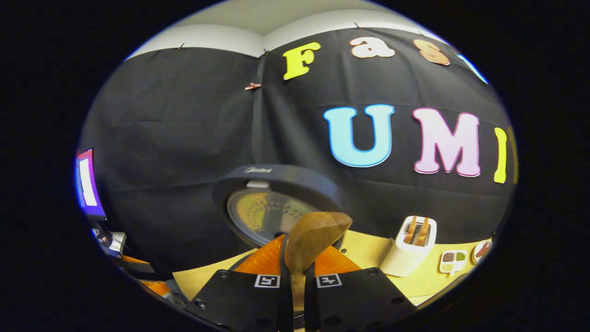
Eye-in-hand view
Is the spoon at (x=313, y=237) at less than 0.2 metres from the camera?
[A] No
[B] Yes
Answer:
[B]
Quick one: the spot at pixel (x=176, y=144) or the spot at pixel (x=202, y=218), which is farther out from the camera?
[A] the spot at pixel (x=176, y=144)
[B] the spot at pixel (x=202, y=218)
Answer:
[B]
How far is the spot at pixel (x=286, y=85) from me, looking through this camera?
[A] 0.364 metres
[B] 0.797 metres
[C] 0.076 metres
[D] 0.166 metres
Answer:
[B]
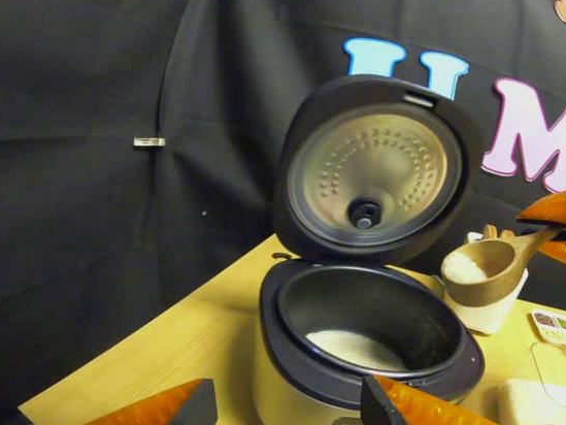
Is the rice cooker at (x=367, y=339) at less than 1.1 metres from the camera?
[A] No
[B] Yes
Answer:
[B]
Quick one: the spot at pixel (x=125, y=228) or the spot at pixel (x=310, y=403), which is farther out from the camera?
[A] the spot at pixel (x=125, y=228)
[B] the spot at pixel (x=310, y=403)
Answer:
[A]
How far is the spot at pixel (x=232, y=51) from me, looking through this camera?
[A] 1.313 metres
[B] 0.875 metres
Answer:
[B]
